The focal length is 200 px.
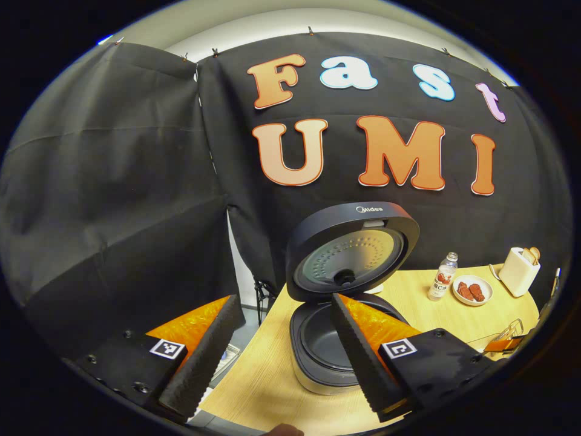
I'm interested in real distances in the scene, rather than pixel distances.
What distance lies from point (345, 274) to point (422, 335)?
29.2cm

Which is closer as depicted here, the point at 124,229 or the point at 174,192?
the point at 124,229

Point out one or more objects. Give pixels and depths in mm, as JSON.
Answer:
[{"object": "rice cooker", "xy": [318, 356], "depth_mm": 240}]

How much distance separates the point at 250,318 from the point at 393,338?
160.8 cm

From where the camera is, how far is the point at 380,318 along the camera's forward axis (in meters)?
0.099

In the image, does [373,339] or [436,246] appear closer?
[373,339]

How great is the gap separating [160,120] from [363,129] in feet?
2.660

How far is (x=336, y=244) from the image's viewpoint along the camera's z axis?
28.1 centimetres

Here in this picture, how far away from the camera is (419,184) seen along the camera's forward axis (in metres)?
0.598

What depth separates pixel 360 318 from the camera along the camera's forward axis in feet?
0.343

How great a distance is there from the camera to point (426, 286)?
1.839 feet

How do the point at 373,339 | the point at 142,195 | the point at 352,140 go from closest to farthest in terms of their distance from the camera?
1. the point at 373,339
2. the point at 142,195
3. the point at 352,140

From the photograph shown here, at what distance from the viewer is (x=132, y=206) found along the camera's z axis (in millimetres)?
455

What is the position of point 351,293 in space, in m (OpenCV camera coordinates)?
(0.138, 0.190, 0.383)

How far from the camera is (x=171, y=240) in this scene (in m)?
0.621

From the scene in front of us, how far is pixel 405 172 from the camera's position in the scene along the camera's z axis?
0.611 metres

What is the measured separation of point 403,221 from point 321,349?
0.355 metres

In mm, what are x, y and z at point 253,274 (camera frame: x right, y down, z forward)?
(-235, 411, 1169)
